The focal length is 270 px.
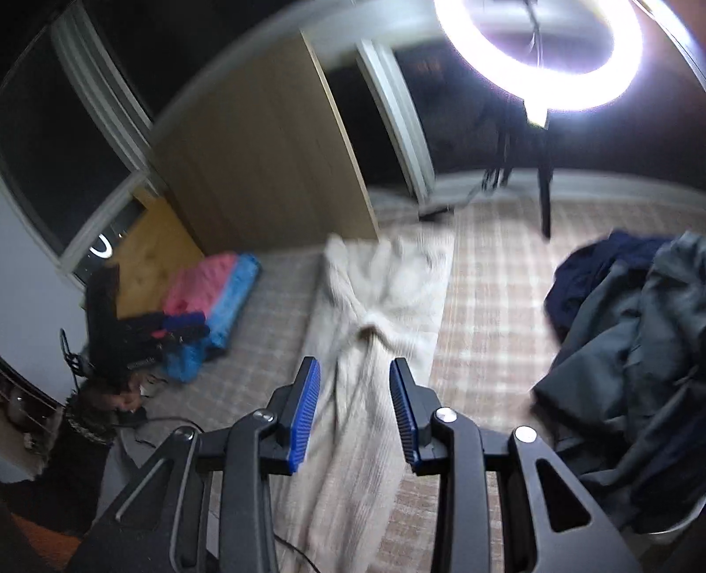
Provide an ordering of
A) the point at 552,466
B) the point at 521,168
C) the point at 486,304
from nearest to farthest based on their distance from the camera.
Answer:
the point at 552,466, the point at 486,304, the point at 521,168

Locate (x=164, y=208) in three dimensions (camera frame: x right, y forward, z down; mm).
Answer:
(-588, 661, -266)

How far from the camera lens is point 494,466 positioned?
0.198ft

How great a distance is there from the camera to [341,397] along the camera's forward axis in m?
0.332

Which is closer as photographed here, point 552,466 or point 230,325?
point 552,466

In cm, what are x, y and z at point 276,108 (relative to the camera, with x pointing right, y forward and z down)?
(-13.7, 38.6, -33.0)

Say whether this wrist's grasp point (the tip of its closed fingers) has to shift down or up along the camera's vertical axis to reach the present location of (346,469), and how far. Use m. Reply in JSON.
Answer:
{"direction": "down", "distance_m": 0.168}

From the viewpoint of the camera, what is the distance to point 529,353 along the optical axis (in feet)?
0.863

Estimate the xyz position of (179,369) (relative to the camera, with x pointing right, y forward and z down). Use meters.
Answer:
(-0.363, 0.466, 0.158)

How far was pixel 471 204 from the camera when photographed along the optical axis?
0.449 metres

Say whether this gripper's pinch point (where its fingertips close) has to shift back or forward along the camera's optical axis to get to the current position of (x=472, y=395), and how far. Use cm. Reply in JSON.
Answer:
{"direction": "forward", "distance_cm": 13.7}

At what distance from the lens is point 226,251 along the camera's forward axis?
70.4 cm

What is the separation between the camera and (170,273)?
0.719 meters

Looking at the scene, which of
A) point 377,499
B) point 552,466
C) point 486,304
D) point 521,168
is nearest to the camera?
point 552,466

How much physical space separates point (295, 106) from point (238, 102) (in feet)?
0.426

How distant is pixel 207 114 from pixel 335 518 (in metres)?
0.724

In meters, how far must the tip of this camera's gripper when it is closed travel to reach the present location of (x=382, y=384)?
0.210

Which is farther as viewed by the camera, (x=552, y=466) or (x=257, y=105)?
(x=257, y=105)

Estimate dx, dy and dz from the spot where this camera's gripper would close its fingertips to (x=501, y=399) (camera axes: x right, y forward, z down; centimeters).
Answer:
(16.0, 11.9, 7.9)

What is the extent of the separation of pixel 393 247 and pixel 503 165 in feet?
0.983

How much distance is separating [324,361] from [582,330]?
0.331m

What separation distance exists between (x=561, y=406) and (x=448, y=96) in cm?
51.8

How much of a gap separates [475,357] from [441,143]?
42.8 centimetres

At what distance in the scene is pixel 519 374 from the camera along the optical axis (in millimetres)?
254

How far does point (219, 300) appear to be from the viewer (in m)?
0.487

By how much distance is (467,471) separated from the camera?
52mm

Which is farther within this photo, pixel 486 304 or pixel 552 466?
pixel 486 304
